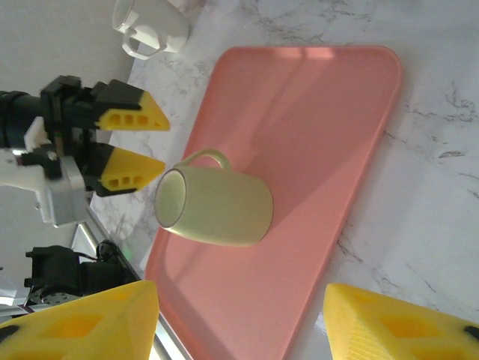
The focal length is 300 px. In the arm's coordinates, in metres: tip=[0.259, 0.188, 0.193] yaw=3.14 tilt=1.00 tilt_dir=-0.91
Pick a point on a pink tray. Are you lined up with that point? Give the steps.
Pink tray: at (296, 116)
Where the gripper would land, going straight down: (409, 282)
Gap right in the picture ≈ -0.084 m
Gap up in the picture ≈ 0.168 m
Picture right, in the arm's axes = (cos(yaw), sin(yaw)) = (cos(3.14), sin(3.14)) = (-1.000, 0.002)
Picture up, in the arm's axes = (-sin(yaw), cos(yaw)) = (-0.002, -1.000)
Move = gap right × picture right + gap up × picture up = -0.084 × (-1.000, 0.002) + 0.168 × (-0.002, -1.000) = (0.084, -0.168) m
Target = tip + move = (0.259, 0.188) + (0.084, -0.168) = (0.343, 0.020) m
Distance to move = √(0.084² + (-0.168)²) = 0.188 m
Lined up (within 0.02 m)? 0.188 ≥ 0.02, so no
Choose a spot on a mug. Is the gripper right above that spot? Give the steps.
Mug: at (220, 205)
Where the gripper would land, going straight down: (409, 282)
Gap right in the picture ≈ -0.132 m
Gap up in the picture ≈ 0.068 m
Picture right, in the arm's axes = (cos(yaw), sin(yaw)) = (cos(3.14), sin(3.14)) = (-1.000, 0.002)
Picture up, in the arm's axes = (-sin(yaw), cos(yaw)) = (-0.002, -1.000)
Move = gap right × picture right + gap up × picture up = -0.132 × (-1.000, 0.002) + 0.068 × (-0.002, -1.000) = (0.132, -0.068) m
Target = tip + move = (0.259, 0.188) + (0.132, -0.068) = (0.391, 0.120) m
Distance to move = √(0.132² + (-0.068)²) = 0.148 m
Lined up (within 0.02 m)? 0.148 ≥ 0.02, so no
